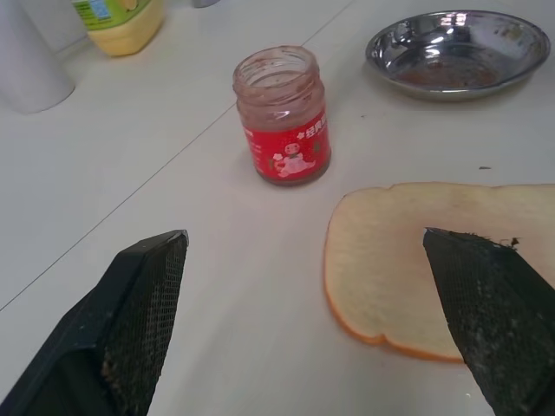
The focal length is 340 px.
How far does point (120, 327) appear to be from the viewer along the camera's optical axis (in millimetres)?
61

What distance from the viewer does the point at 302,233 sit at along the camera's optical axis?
21.7 centimetres

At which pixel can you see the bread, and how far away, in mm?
(390, 269), 177 mm

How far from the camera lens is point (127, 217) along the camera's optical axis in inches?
10.26

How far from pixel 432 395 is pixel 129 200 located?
240 mm

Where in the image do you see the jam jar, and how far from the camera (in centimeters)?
[284, 118], 20.2 centimeters

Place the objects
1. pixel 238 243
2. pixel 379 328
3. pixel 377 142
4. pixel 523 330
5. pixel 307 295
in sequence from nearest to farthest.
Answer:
pixel 523 330 → pixel 379 328 → pixel 307 295 → pixel 238 243 → pixel 377 142

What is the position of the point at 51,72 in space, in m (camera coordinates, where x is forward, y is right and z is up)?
(0.401, -0.267, 0.165)

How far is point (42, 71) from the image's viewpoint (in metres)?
0.392

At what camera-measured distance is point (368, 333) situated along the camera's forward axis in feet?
0.525

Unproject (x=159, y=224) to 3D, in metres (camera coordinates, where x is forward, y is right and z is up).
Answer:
(0.248, -0.085, -0.009)

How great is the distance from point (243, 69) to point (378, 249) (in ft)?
0.435

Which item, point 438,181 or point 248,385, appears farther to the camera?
point 438,181

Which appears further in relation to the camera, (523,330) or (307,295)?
(307,295)

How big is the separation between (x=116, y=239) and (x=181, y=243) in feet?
0.571

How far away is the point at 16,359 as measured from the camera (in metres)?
0.197

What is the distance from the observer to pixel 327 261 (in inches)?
7.41

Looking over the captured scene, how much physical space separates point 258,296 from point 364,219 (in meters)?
0.075

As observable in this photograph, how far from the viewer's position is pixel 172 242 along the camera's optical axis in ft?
0.290
